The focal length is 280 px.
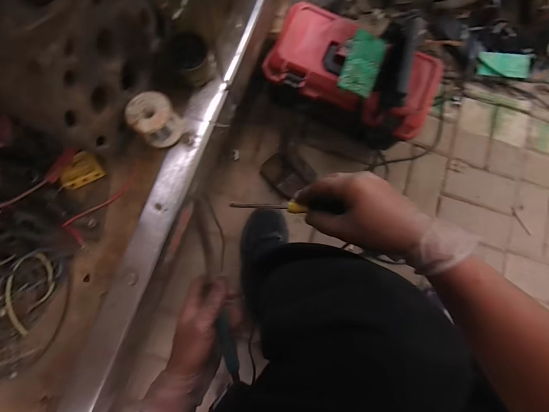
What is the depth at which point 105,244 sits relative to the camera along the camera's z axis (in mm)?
374

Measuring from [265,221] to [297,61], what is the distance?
0.344 metres

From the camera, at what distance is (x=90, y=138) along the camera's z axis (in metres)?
0.315

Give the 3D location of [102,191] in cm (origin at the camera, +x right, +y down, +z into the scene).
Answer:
(-23.4, -2.0, 38.4)

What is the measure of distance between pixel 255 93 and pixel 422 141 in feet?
1.528

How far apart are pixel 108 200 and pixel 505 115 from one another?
96.2cm

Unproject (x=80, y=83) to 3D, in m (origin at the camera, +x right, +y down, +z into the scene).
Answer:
(-0.194, -0.123, 0.283)

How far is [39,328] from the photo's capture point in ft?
1.161

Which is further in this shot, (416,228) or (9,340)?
(9,340)

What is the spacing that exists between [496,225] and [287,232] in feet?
1.840

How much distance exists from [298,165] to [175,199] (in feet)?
1.259

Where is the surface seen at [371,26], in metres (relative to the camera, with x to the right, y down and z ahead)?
(0.276, -0.510, 0.805)

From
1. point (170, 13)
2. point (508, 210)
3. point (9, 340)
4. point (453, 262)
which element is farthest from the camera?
point (508, 210)

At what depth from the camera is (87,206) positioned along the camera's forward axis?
380mm

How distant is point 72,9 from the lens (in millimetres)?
256

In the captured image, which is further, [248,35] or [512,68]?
[512,68]

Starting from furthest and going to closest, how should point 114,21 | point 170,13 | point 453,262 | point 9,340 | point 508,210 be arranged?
point 508,210 → point 170,13 → point 9,340 → point 114,21 → point 453,262

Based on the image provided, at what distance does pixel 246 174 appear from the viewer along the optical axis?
727mm

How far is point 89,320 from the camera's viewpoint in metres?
0.363

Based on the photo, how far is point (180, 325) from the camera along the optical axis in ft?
1.080

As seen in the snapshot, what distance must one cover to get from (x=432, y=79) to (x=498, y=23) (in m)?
0.396

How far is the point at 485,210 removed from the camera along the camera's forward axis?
74.1 cm

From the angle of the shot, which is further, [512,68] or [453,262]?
[512,68]
